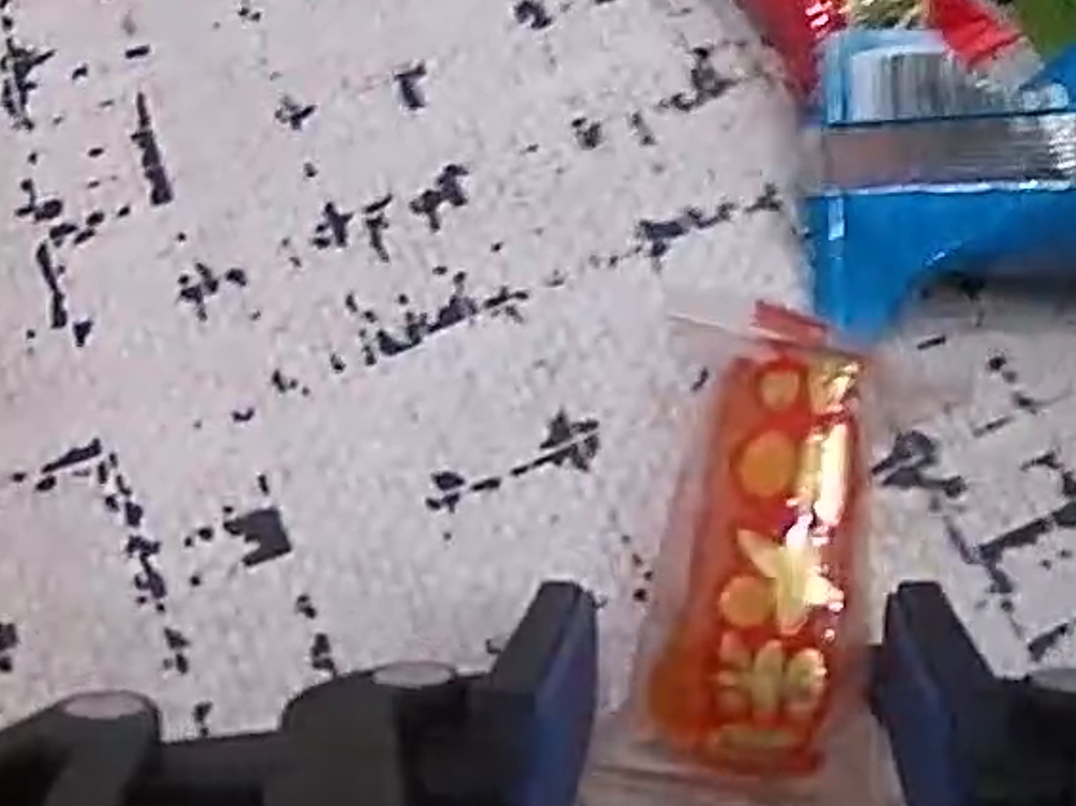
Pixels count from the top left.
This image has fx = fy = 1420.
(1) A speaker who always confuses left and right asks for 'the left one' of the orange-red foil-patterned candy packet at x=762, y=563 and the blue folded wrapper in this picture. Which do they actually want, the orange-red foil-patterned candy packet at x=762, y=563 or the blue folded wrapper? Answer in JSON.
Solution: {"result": "the blue folded wrapper"}
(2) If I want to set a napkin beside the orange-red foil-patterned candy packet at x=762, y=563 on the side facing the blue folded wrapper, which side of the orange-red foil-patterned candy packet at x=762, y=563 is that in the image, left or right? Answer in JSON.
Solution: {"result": "right"}
